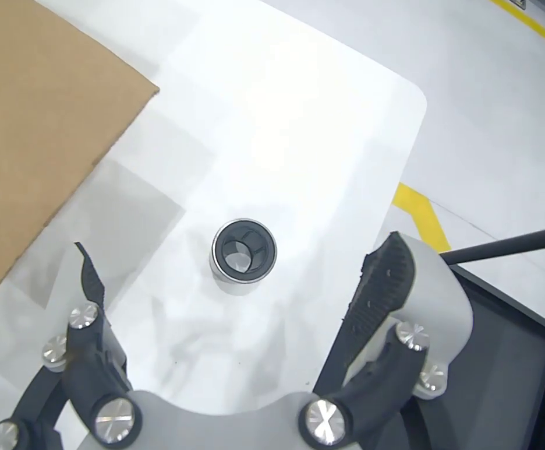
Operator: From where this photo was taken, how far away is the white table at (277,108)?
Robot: 0.33 m
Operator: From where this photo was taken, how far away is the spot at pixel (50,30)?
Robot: 0.13 m
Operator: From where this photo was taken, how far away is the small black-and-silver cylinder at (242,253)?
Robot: 0.25 m
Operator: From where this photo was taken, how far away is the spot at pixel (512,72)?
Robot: 1.46 m
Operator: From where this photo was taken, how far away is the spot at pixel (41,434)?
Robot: 0.06 m
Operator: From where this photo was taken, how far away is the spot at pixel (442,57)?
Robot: 1.37 m
